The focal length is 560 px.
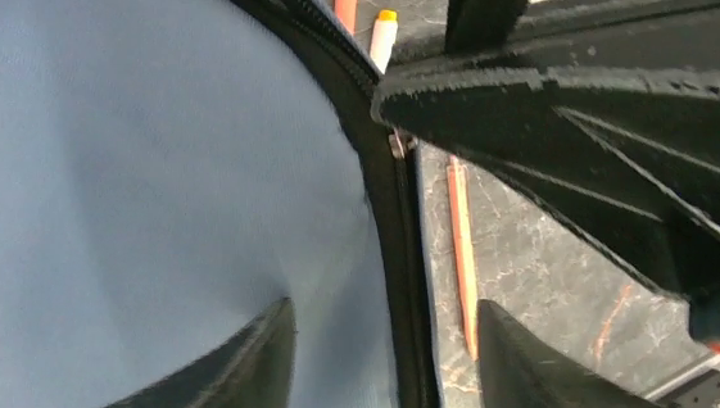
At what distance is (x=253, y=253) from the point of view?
0.224m

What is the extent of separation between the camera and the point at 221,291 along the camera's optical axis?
22.4 centimetres

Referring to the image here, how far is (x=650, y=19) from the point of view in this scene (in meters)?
0.086

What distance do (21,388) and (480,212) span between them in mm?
275

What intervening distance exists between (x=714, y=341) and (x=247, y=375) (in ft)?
0.311

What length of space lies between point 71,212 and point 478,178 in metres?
0.249

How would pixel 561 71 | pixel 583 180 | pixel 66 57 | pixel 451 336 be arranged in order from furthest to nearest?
1. pixel 451 336
2. pixel 66 57
3. pixel 583 180
4. pixel 561 71

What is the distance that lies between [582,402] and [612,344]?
0.431m

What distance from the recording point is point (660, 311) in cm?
48.4

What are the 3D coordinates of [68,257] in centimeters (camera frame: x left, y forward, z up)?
(10.5, 20.4, -2.0)

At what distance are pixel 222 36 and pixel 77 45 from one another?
0.048 meters

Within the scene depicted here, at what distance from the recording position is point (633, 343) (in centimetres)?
47.1

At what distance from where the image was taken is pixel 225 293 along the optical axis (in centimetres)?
22.4

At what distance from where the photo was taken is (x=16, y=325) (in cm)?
20.2

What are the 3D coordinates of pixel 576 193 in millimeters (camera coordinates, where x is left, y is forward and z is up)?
(-47, 117, 2)

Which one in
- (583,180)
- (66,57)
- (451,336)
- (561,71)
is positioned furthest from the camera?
(451,336)

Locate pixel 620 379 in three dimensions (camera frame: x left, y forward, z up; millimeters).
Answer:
(-232, 468, -156)

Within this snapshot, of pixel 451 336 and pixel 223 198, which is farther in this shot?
pixel 451 336

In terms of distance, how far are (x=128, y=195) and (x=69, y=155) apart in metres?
0.023

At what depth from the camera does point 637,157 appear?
0.324 feet

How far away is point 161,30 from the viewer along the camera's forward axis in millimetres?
201

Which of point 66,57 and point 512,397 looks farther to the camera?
point 66,57
